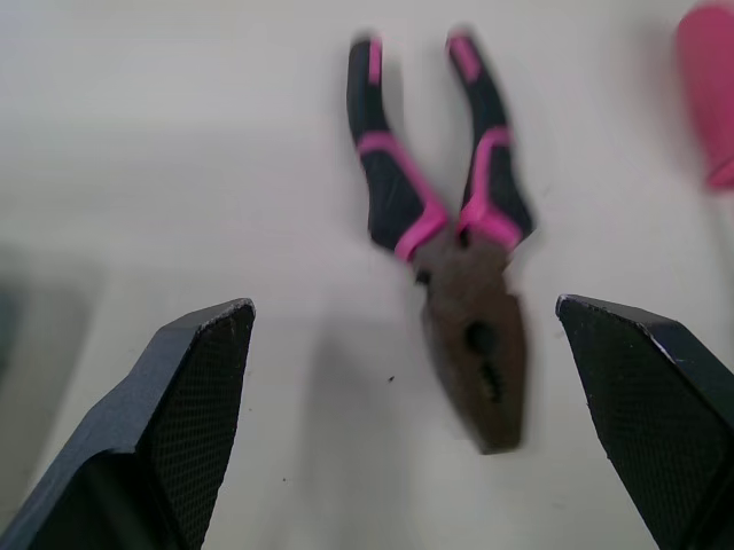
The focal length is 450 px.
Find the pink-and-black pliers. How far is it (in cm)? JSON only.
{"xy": [473, 321], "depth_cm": 10.7}
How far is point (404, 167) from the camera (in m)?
0.130
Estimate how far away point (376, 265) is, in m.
0.127
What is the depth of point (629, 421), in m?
0.076
